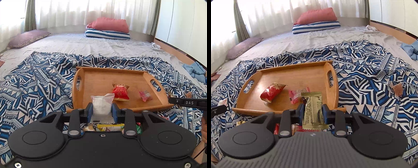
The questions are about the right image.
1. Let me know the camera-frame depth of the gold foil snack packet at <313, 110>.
Somewhere near 13.6 centimeters.
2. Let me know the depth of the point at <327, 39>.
Somewhere near 73.5 centimeters.
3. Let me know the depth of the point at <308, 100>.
Somewhere near 15.2 centimeters.
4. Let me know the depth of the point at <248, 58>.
Somewhere near 77.8 centimeters.
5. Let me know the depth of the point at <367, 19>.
Somewhere near 122.2 centimeters.
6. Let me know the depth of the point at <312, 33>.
Somewhere near 96.2 centimeters.
